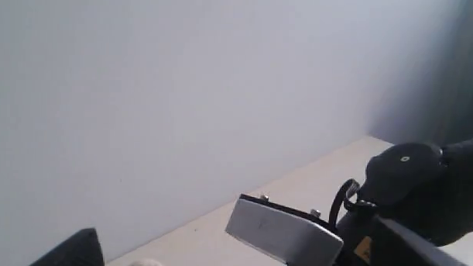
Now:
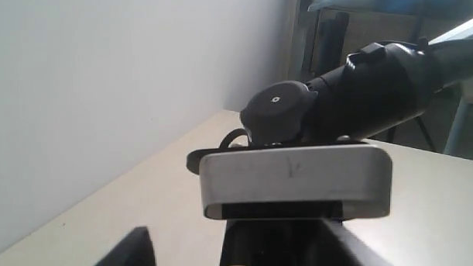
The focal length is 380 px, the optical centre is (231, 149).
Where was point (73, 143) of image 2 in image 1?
[219, 157]
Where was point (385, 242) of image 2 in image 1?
out of view
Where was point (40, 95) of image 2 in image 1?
[199, 114]
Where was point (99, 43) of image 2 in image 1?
[256, 69]
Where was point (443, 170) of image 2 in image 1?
out of view
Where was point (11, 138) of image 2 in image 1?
[171, 148]
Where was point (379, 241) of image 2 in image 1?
out of view
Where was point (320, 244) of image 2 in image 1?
on the gripper
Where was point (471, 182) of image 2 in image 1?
out of view
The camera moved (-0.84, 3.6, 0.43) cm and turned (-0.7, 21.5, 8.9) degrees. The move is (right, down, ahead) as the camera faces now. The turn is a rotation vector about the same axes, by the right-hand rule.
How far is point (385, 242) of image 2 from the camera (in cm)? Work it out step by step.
Same point in image 1: out of view, so can't triangulate
Depth by eye ≈ 58.4 cm
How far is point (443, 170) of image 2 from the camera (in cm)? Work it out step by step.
Same point in image 1: out of view, so can't triangulate
Depth by eye ≈ 81.8 cm
